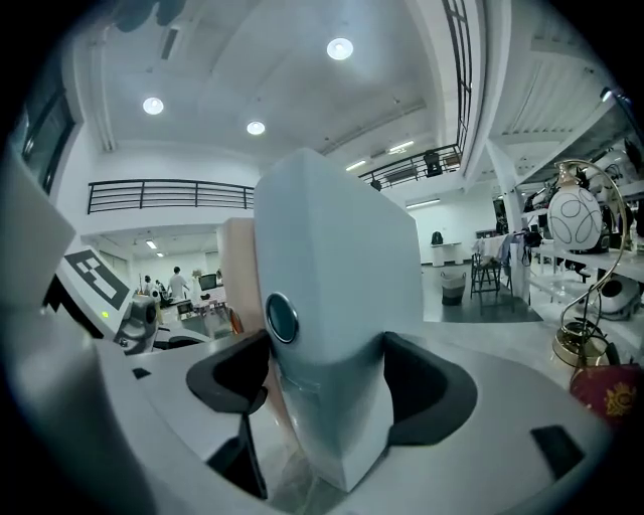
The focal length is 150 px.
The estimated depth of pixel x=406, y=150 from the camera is 5.84 m.
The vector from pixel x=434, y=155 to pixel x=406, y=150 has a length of 3.20 m.
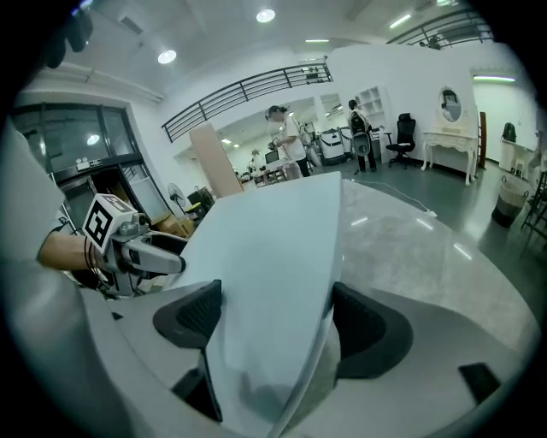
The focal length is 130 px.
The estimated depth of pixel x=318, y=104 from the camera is 3.23 m.
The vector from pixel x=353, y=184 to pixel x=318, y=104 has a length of 4.69 m.
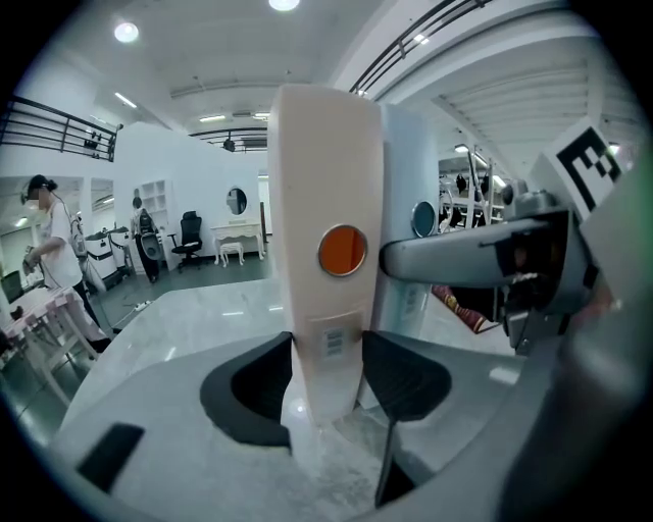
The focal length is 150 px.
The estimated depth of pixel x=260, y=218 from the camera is 3.11 m.
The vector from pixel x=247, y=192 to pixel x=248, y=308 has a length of 3.24 m.
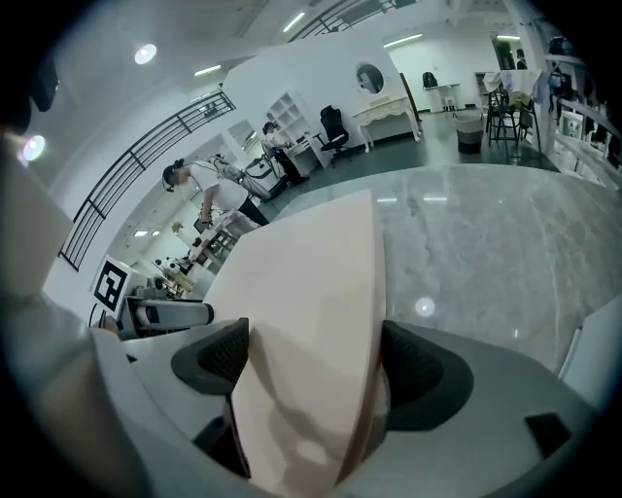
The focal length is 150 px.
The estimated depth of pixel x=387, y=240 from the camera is 0.17 m.
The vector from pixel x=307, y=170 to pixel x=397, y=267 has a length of 3.85 m.
